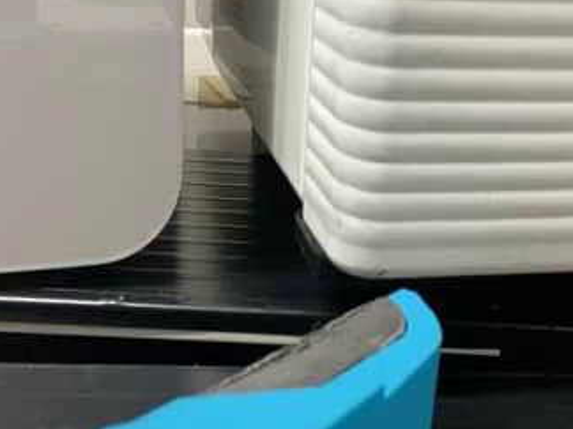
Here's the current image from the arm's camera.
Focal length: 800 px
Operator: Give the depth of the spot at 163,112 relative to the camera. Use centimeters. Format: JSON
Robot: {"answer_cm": 28.0}
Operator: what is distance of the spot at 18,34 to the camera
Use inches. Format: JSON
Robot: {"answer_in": 10.1}
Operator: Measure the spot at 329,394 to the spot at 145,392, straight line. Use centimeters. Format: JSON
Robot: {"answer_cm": 16.9}
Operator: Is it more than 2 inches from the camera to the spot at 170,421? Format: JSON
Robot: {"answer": true}
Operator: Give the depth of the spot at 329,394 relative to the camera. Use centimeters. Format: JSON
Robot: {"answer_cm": 10.5}
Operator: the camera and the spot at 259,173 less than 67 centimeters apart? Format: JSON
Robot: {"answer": true}
